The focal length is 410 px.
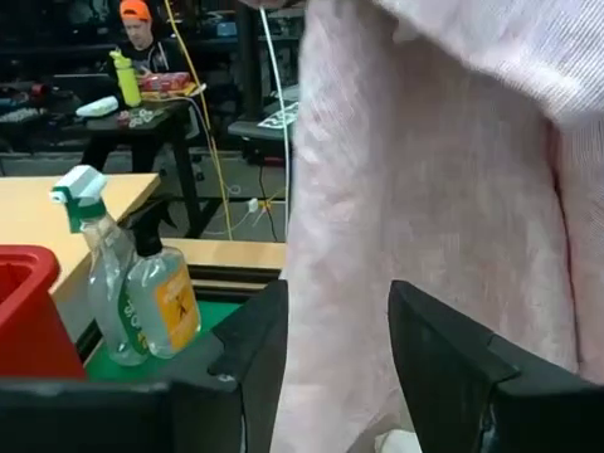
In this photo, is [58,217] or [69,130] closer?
[58,217]

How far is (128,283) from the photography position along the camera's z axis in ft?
1.65

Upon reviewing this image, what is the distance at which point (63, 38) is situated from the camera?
122.53 inches

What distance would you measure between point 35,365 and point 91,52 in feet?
10.60

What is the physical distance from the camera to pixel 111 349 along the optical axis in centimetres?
53.5

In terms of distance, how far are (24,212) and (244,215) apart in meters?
1.64

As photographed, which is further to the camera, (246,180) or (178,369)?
(246,180)

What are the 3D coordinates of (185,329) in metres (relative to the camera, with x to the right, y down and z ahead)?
(-0.163, 0.144, 0.569)

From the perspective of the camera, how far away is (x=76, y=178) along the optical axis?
1.466 ft

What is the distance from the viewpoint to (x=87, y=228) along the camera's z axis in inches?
18.43

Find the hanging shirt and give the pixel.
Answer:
(437, 189)

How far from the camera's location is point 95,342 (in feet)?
1.97

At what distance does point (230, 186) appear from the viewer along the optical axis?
2734 mm

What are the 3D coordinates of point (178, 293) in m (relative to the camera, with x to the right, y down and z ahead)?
(-0.164, 0.089, 0.539)

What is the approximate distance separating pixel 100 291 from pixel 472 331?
505mm

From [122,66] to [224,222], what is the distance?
39.55 inches

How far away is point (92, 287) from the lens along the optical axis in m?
0.49

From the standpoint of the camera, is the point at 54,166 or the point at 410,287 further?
the point at 54,166
